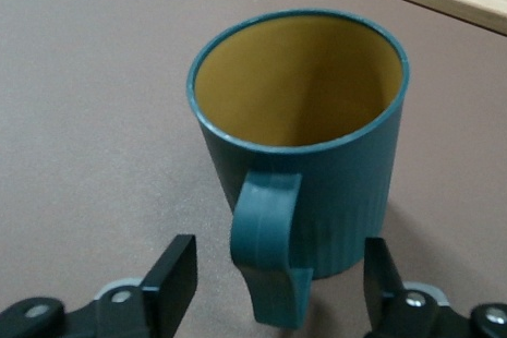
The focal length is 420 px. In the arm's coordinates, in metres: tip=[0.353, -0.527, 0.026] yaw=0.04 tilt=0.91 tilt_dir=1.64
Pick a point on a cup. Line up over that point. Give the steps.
Cup: at (297, 89)
Where the gripper would land: (279, 270)
Gap right in the picture ~ 0.008 m
Gap up in the picture ~ 0.089 m
Picture right, in the arm's axes = (cos(yaw), sin(yaw)) = (cos(0.04), sin(0.04)) = (0.999, 0.040)
Picture up, in the arm's axes = (-sin(yaw), cos(yaw)) = (-0.040, 0.999)
Move = gap right * picture right + gap up * picture up = 0.008 * (0.999, 0.040) + 0.089 * (-0.040, 0.999) = (0.004, 0.089) m
New position = tip + move = (0.353, -0.527) + (0.004, 0.089) = (0.357, -0.438) m
Length of the move = sqrt(0.004**2 + 0.089**2) = 0.089 m
Lined up already (within 0.02 m)? 0.089 >= 0.02, so no
